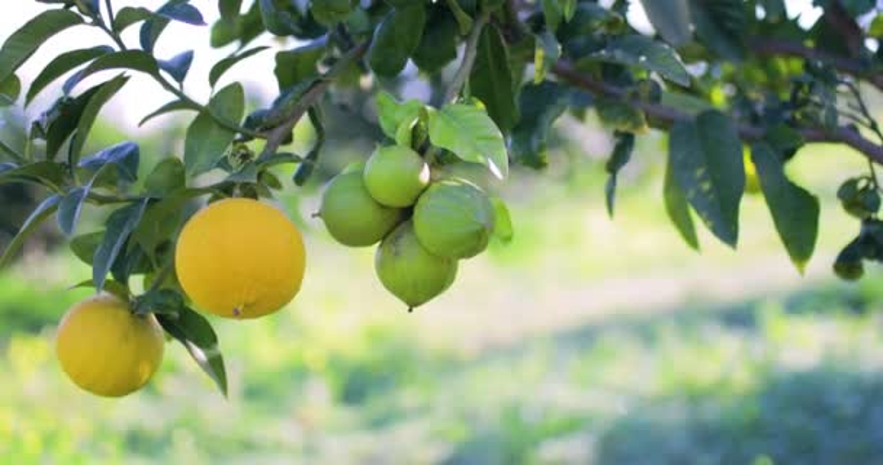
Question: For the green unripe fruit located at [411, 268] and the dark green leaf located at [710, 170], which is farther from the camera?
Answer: My answer is the dark green leaf.

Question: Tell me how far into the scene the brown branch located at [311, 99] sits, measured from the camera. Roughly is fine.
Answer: I'd estimate 106 centimetres.

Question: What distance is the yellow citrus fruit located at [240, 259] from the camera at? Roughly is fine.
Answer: Estimated at 96 centimetres.

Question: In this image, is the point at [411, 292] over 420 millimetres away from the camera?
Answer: Yes.

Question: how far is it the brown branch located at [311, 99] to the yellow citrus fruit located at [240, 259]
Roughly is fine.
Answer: It comes to 15 centimetres.

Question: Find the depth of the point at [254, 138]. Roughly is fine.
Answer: 105 centimetres or so.

